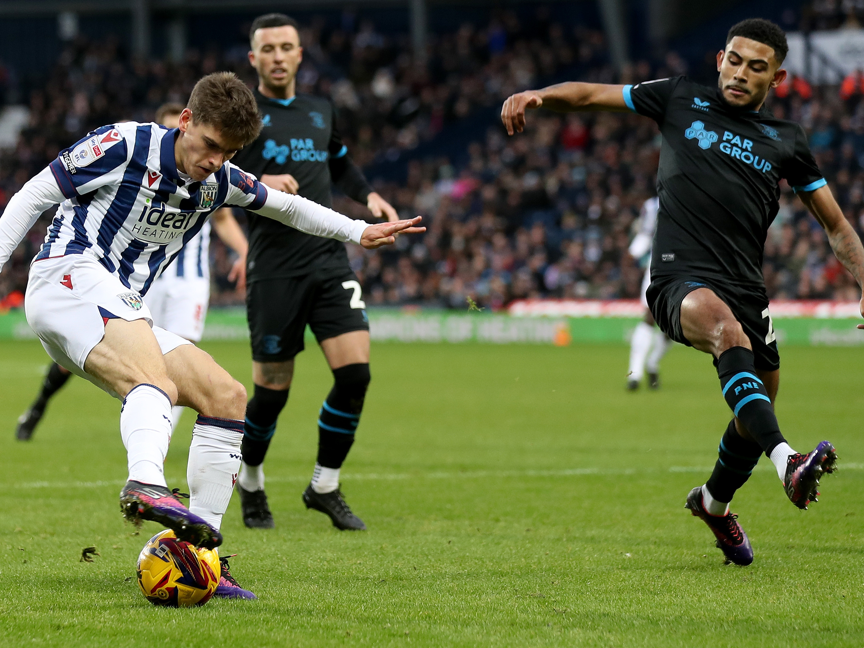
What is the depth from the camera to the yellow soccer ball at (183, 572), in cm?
977.3
